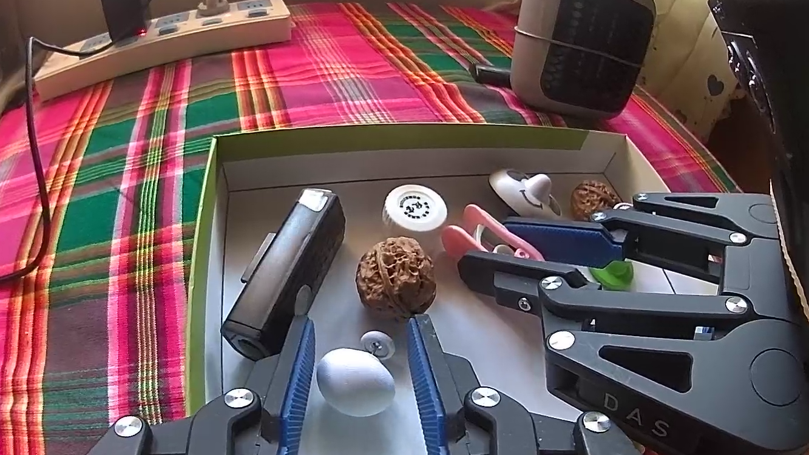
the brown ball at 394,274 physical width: 1.1 in
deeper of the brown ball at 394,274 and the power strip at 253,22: The power strip
